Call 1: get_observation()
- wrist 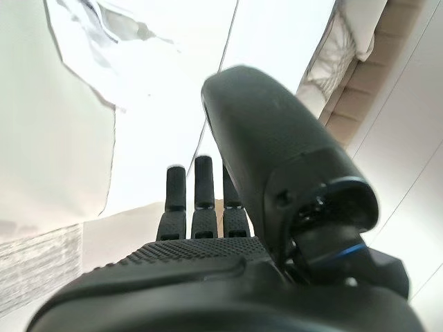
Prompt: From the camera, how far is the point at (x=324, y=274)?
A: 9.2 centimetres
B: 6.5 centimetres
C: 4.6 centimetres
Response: C

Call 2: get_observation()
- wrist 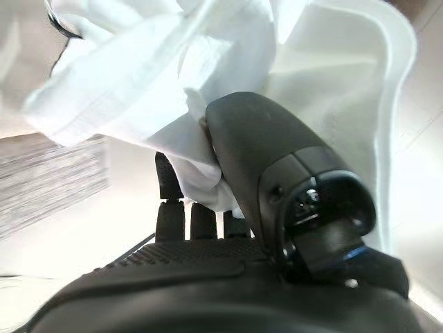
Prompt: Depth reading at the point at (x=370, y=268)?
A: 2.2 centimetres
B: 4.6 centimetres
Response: B

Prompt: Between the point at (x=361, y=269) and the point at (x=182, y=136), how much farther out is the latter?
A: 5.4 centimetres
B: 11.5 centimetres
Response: A

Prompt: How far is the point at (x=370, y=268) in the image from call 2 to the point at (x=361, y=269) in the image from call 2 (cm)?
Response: 0.2 centimetres.

